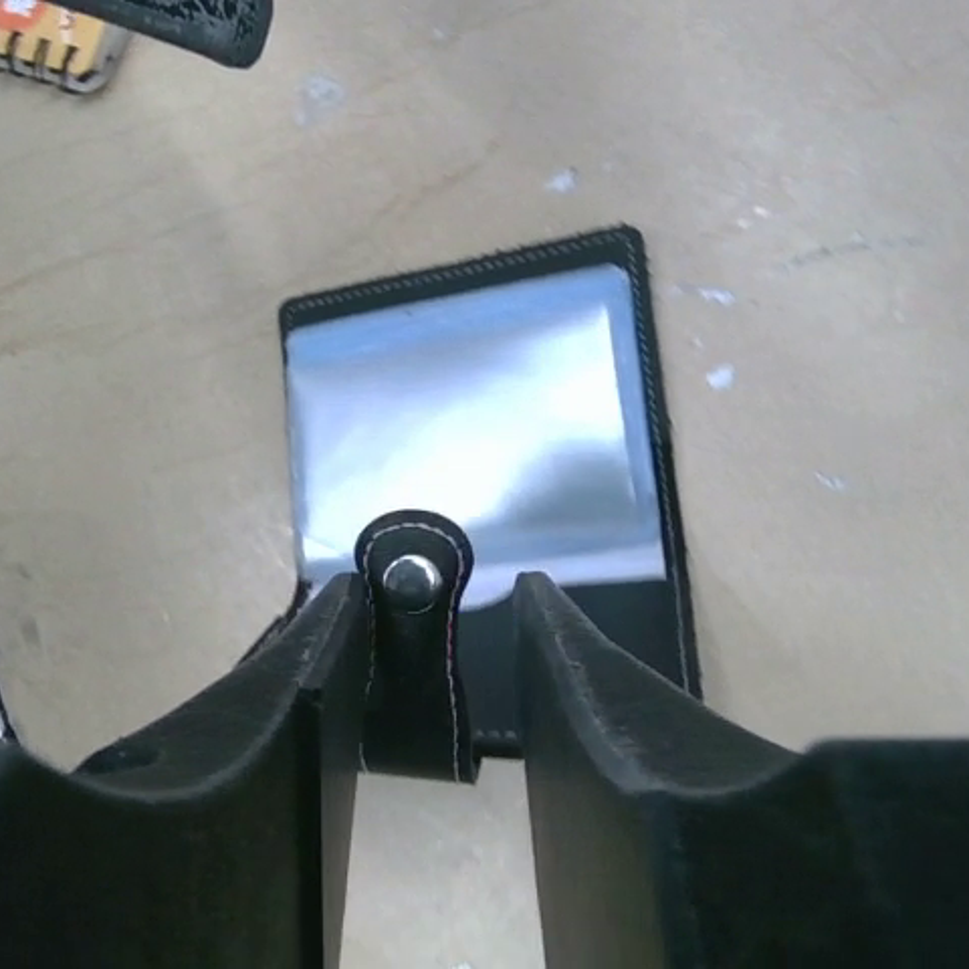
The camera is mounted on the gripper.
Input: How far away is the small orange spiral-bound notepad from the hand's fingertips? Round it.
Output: ~25 cm
